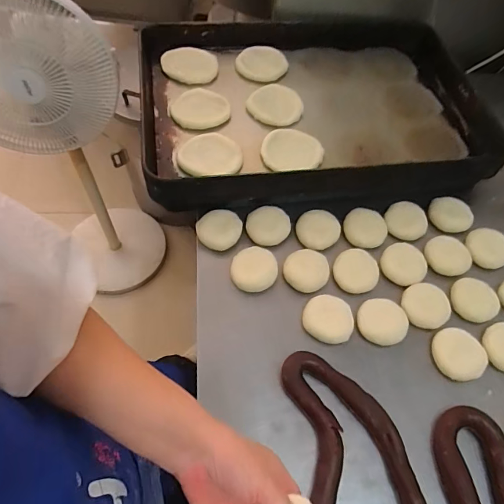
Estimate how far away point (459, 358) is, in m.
0.537
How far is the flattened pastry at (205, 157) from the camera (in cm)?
63.8
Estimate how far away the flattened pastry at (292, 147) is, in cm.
66.9
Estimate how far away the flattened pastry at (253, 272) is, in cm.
59.1
